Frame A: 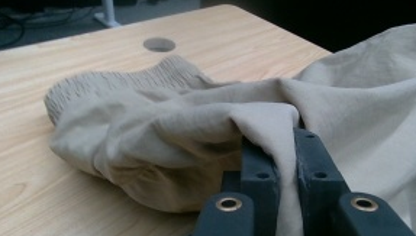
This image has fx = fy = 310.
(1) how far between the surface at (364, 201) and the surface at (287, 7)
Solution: Approx. 1144 mm
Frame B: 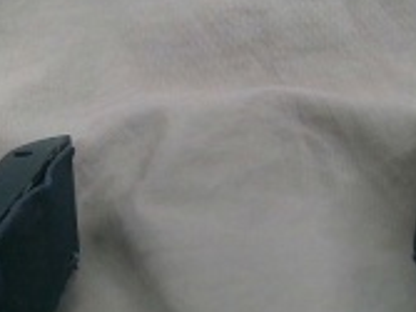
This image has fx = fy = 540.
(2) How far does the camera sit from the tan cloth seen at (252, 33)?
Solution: Approx. 140 mm
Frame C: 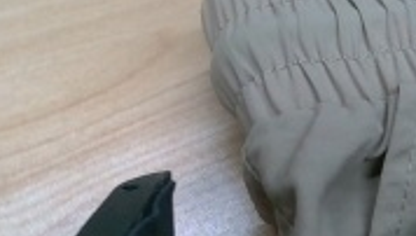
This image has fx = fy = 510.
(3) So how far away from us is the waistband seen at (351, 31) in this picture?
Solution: Approx. 133 mm
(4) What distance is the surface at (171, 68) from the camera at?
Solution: Approx. 146 mm
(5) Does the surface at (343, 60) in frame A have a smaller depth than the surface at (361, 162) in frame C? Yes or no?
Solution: No
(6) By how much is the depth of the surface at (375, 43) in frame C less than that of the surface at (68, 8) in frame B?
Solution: 20 mm
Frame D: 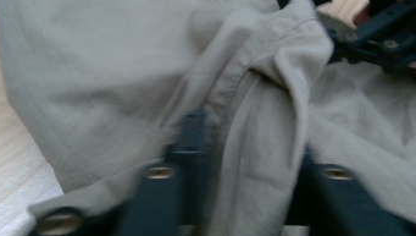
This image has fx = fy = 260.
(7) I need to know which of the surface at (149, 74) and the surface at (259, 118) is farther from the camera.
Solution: The surface at (149, 74)
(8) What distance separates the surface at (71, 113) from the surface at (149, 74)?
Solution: Approx. 50 mm
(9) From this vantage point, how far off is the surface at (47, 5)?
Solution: Approx. 173 mm
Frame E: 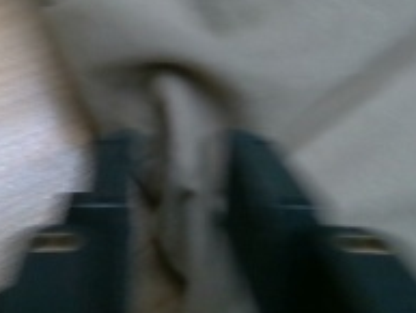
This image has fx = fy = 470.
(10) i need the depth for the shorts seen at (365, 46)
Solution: Approx. 158 mm
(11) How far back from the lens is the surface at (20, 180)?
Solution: Approx. 111 mm
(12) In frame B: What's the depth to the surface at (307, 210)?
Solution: Approx. 115 mm
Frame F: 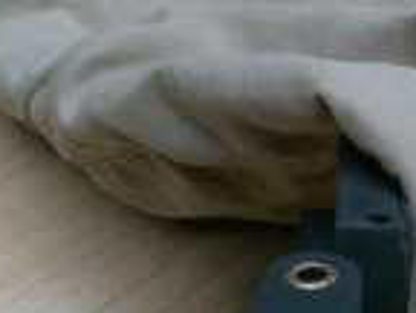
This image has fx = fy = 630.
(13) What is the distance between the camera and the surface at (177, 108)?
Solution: Approx. 155 mm
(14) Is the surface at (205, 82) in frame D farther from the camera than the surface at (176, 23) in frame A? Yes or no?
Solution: No
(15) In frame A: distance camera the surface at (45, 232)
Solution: Approx. 255 mm
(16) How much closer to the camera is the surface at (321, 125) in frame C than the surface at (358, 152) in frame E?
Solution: 26 mm
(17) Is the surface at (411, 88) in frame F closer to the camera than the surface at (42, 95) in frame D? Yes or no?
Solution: Yes
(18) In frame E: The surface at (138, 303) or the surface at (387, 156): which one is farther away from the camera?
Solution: The surface at (387, 156)
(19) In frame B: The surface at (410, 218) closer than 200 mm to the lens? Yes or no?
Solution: Yes
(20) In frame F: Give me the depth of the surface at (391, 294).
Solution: Approx. 76 mm
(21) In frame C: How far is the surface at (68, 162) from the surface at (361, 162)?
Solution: Approx. 73 mm
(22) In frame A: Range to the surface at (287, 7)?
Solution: Approx. 1107 mm
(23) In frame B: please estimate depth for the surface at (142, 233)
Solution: Approx. 109 mm
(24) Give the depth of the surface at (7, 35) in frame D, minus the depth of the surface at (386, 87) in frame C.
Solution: 38 mm
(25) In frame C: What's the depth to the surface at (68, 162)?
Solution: Approx. 132 mm
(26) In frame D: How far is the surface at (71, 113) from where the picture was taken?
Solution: Approx. 137 mm
